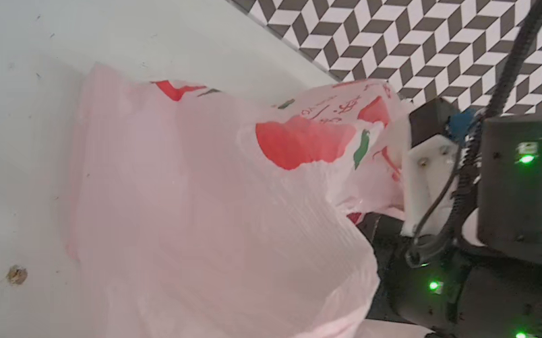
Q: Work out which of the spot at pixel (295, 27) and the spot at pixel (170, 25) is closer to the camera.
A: the spot at pixel (170, 25)
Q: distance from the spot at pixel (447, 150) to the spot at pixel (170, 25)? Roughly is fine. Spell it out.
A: twenty-nine centimetres
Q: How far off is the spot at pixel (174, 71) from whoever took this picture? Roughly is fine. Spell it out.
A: forty-five centimetres
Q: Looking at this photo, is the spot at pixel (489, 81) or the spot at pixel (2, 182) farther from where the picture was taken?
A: the spot at pixel (489, 81)
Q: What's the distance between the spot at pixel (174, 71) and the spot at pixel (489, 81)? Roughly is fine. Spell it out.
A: forty-six centimetres
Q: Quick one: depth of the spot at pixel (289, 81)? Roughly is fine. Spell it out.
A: fifty-six centimetres
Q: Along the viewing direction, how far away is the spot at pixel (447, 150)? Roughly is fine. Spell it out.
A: thirty-two centimetres
